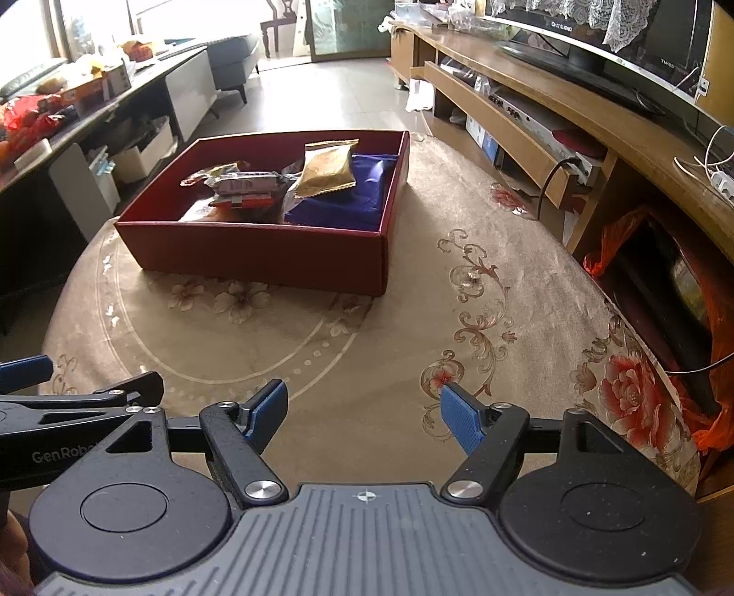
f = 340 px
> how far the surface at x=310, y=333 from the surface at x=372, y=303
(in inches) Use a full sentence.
Between the surface at x=310, y=333 and the surface at x=372, y=303, the distance is 2.2 in.
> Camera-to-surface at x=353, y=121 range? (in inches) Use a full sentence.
The camera is separated from the surface at x=353, y=121 by 47.1 in.
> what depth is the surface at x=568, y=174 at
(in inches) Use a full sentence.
The distance from the camera to the surface at x=568, y=174 is 13.5 in.
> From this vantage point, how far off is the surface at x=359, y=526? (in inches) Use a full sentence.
From the viewpoint of this photo, the surface at x=359, y=526 is 1.9 in away.
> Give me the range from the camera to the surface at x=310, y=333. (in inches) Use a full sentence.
In this image, the depth of the surface at x=310, y=333 is roughly 10.5 in.
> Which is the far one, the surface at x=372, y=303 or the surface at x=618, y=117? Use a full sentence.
Depth comparison of the surface at x=372, y=303 and the surface at x=618, y=117: the farther is the surface at x=618, y=117.
